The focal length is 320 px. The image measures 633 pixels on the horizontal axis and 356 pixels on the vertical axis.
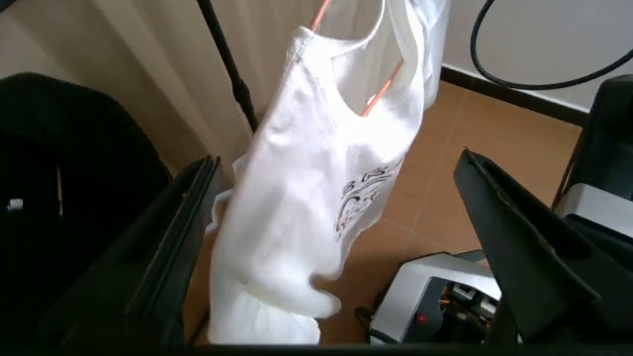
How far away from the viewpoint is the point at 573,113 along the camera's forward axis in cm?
141.2

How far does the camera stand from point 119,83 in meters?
0.69

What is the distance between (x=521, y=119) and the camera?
1508 mm

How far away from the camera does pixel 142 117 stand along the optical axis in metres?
0.80

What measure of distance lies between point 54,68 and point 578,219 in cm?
84.4

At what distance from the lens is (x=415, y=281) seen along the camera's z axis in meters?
1.02

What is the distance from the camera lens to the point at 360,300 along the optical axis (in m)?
1.24

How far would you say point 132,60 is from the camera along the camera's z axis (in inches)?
27.29

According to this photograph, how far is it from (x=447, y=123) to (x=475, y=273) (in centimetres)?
79.9

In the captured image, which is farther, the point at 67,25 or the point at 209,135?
the point at 209,135

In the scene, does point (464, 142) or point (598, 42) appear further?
point (464, 142)

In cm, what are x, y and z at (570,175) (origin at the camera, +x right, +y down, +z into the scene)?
(35.4, -0.3, 43.6)

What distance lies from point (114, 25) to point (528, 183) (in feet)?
5.11

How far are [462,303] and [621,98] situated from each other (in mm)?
795

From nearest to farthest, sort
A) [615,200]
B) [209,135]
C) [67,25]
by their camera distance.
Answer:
1. [615,200]
2. [67,25]
3. [209,135]

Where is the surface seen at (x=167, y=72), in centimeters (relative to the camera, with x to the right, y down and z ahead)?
(-36.5, -26.3, 79.8)

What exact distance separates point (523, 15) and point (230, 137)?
1.18m

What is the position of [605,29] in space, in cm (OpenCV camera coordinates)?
(99.7, -50.6, 108.3)

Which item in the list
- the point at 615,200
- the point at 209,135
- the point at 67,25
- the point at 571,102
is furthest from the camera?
the point at 571,102

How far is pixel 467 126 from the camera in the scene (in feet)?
5.02

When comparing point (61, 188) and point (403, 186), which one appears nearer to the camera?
point (61, 188)

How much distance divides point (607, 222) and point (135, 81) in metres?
0.89

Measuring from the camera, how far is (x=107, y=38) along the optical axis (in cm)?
61.8
